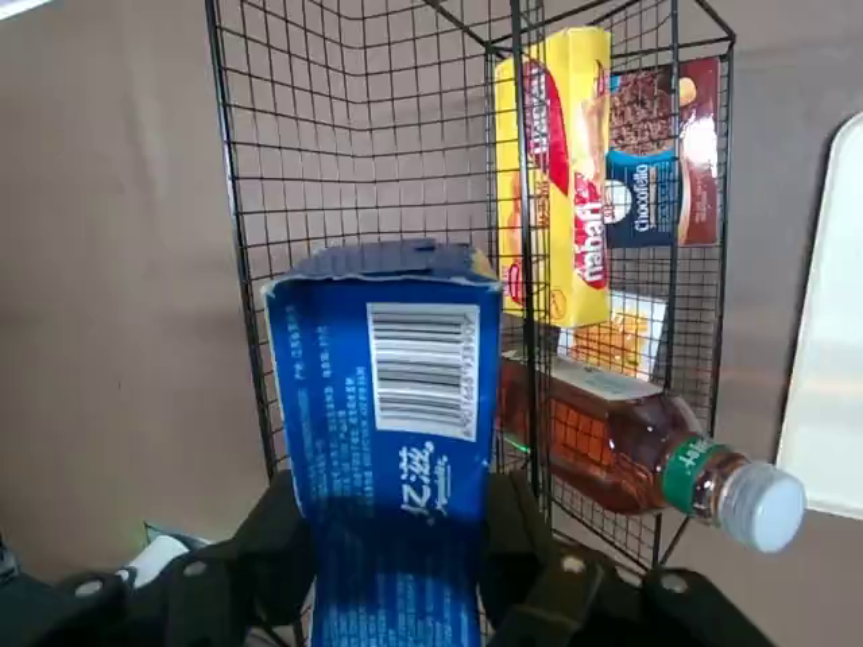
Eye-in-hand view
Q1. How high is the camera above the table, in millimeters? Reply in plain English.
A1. It's 589 millimeters up.

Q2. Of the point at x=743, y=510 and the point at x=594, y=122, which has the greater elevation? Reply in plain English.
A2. It's the point at x=743, y=510.

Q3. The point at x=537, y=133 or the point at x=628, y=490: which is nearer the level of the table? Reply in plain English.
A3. The point at x=537, y=133 is lower.

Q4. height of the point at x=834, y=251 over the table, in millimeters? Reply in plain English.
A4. Its height is 0 millimeters.

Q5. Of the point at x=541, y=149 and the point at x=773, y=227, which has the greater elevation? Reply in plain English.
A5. It's the point at x=541, y=149.

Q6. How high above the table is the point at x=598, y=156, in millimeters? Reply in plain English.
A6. Its height is 213 millimeters.

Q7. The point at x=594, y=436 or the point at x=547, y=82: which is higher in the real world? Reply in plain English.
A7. The point at x=594, y=436 is higher.

